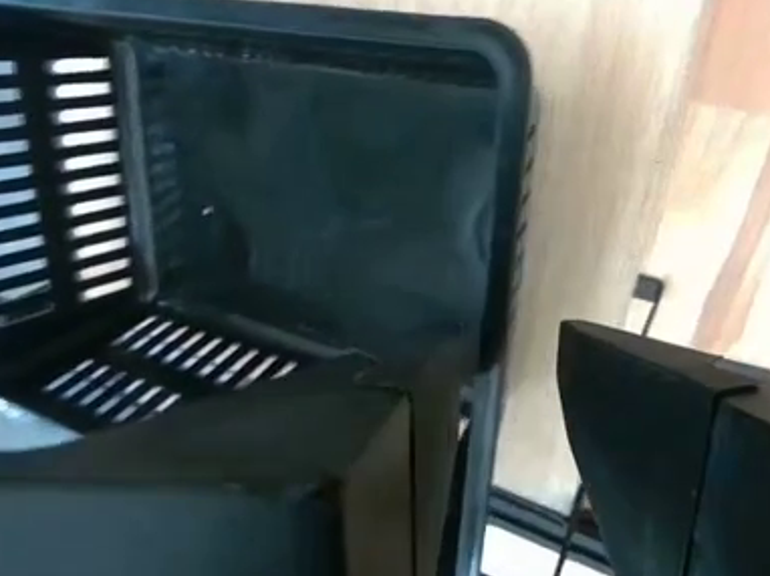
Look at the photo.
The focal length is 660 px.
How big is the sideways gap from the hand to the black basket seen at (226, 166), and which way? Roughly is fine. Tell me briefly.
13 cm to the left or so.
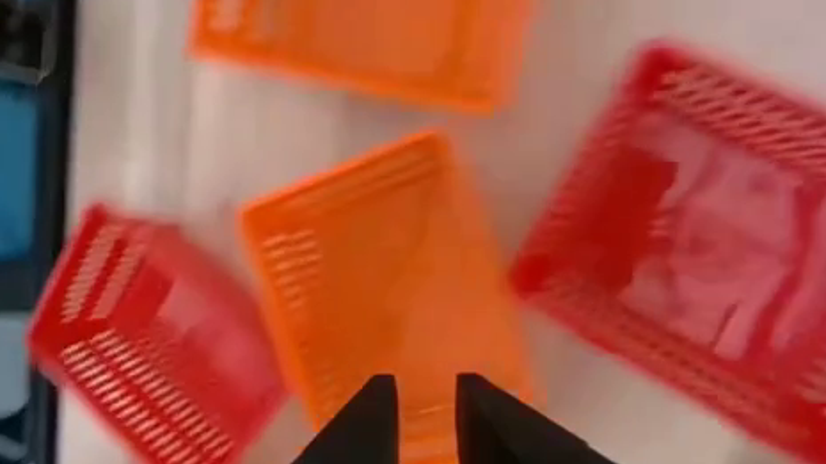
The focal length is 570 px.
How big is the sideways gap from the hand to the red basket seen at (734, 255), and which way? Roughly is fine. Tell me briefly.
15 cm to the right or so.
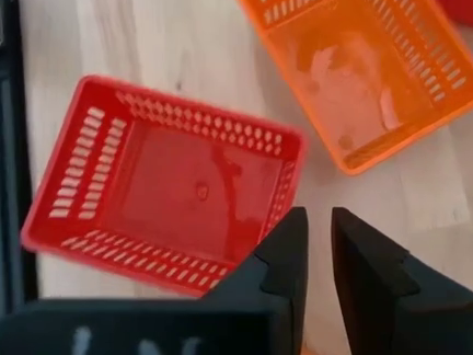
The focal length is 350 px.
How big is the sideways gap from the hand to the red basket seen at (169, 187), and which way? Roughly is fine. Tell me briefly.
10 cm to the left or so.
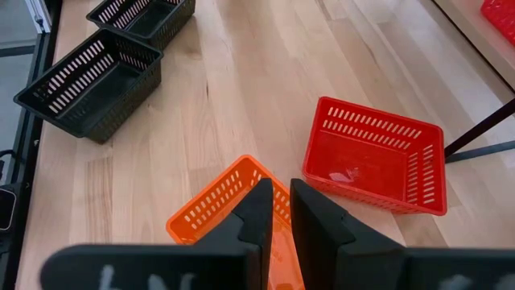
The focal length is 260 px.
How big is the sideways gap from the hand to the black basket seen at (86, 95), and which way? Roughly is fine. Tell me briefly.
27 cm to the left or so.
